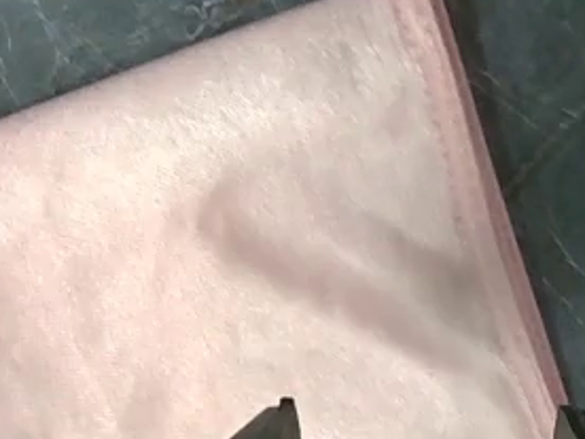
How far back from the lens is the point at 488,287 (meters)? about 0.166 m
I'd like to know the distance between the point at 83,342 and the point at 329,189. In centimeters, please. about 7.6 cm
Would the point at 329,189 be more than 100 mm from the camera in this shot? yes
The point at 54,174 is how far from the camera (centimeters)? about 20.4 cm
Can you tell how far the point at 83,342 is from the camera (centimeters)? about 21.2 cm
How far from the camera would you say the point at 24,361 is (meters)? about 0.220 m
